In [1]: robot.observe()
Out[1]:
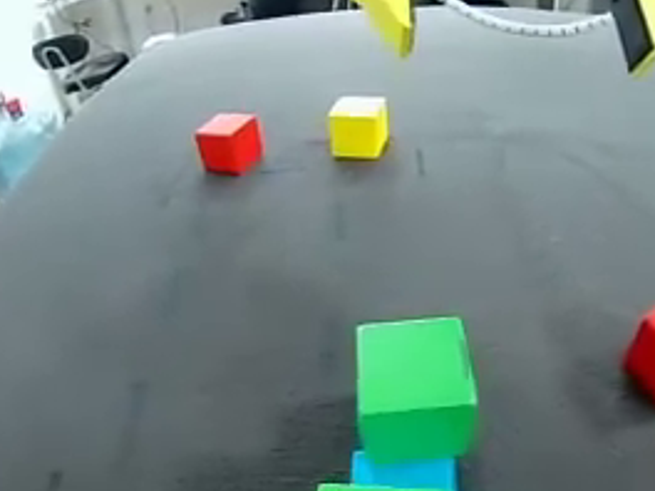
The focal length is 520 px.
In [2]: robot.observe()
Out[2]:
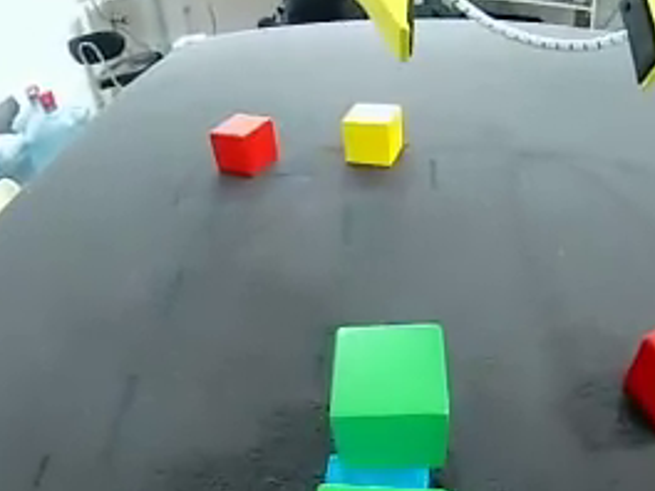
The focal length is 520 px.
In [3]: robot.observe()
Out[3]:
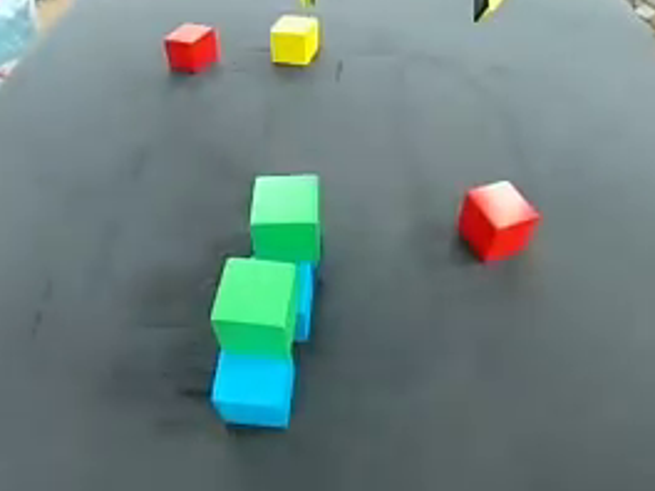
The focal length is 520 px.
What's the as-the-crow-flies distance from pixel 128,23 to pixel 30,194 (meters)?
0.248
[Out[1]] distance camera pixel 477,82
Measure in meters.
0.417
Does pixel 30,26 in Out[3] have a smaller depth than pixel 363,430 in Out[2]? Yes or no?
No.
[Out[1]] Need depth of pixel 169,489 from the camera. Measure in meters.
0.177
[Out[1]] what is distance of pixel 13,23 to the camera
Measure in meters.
2.162
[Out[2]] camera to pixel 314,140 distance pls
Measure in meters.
0.375
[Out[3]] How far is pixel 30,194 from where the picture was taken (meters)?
0.336
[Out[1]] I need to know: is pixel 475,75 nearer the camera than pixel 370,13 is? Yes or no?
No.
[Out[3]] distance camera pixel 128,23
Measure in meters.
0.489
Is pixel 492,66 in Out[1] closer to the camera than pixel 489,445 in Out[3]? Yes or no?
No.
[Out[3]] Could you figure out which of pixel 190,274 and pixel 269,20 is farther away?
pixel 269,20
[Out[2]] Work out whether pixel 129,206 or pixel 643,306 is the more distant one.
pixel 129,206
